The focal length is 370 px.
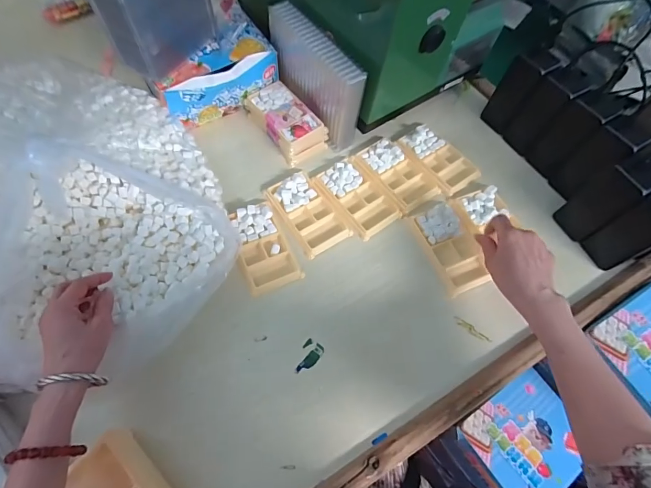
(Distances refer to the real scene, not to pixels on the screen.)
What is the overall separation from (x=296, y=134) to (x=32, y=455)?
502 mm

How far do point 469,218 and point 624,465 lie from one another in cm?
34.3

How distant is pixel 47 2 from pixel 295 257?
0.720 m

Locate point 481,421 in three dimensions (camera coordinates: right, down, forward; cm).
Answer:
(23.0, 26.4, 56.5)

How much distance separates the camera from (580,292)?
55.7 cm

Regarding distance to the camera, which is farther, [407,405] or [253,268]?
[253,268]

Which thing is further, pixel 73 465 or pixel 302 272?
pixel 302 272

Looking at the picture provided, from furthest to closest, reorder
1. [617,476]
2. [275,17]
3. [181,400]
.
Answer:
1. [275,17]
2. [181,400]
3. [617,476]

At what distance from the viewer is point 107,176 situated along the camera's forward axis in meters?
0.485

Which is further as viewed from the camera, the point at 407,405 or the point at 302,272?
the point at 302,272

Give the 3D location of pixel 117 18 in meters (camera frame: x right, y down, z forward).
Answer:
(-0.268, -0.289, 0.460)

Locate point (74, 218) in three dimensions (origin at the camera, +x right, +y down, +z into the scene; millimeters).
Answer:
(-327, -33, 462)

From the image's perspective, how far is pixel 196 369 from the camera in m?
0.455

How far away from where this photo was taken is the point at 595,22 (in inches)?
59.98

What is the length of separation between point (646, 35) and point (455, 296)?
1.632 metres

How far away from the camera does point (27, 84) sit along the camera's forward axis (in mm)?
498

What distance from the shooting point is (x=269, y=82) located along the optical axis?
0.629 meters

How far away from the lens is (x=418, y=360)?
0.488 m

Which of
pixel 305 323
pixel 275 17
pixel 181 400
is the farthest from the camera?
pixel 275 17

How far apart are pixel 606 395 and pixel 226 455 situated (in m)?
0.396

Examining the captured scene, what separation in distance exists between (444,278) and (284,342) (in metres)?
0.243

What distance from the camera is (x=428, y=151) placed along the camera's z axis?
2.102 ft

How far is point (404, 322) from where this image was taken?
50.8cm
